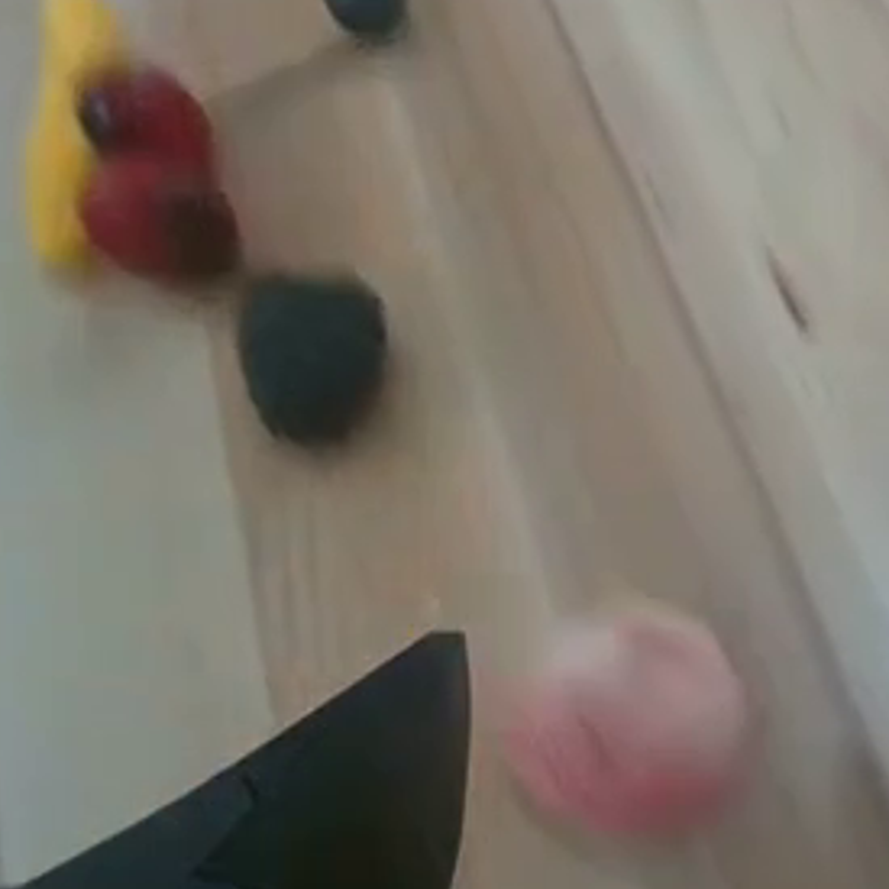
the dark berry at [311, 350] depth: 15.6 cm
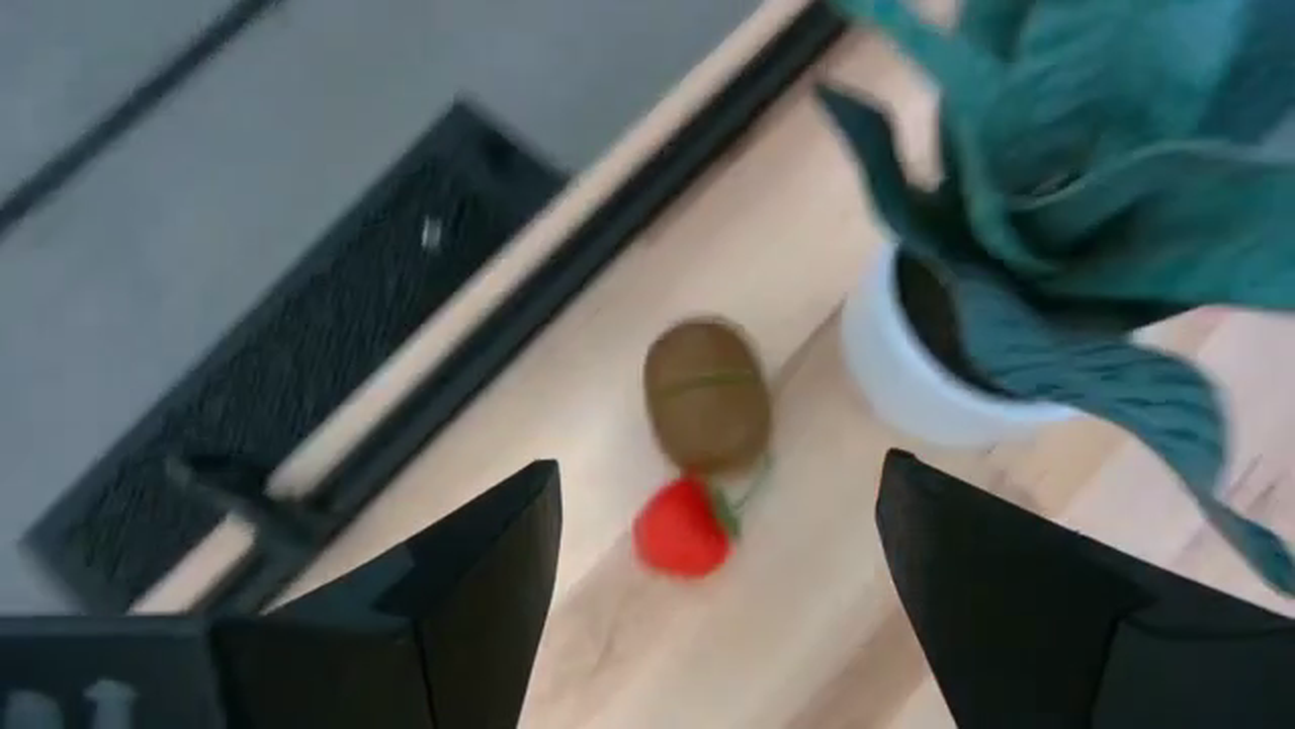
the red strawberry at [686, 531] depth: 25.6 cm
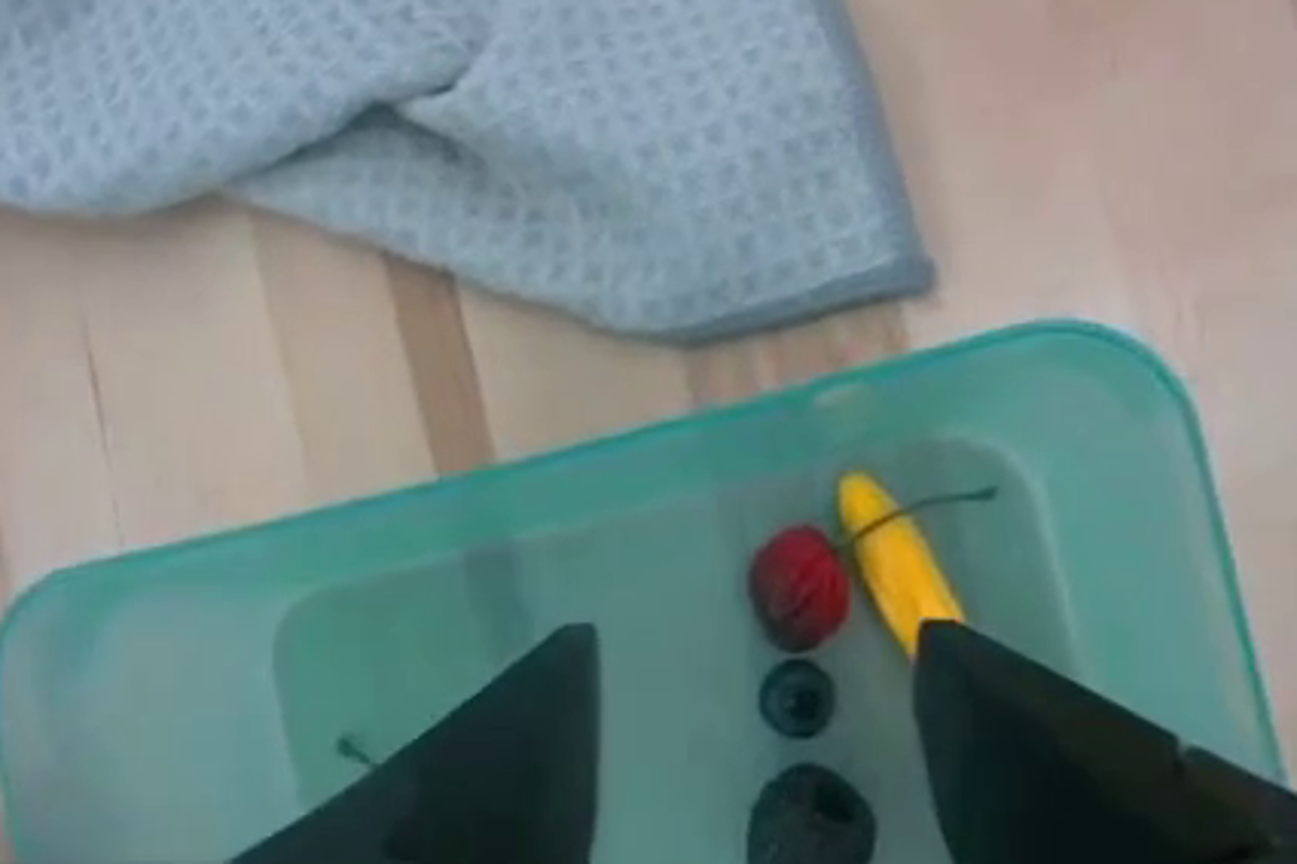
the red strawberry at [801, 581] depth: 19.1 cm
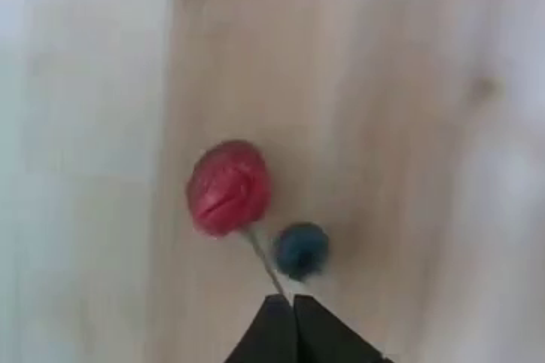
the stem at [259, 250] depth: 13.3 cm
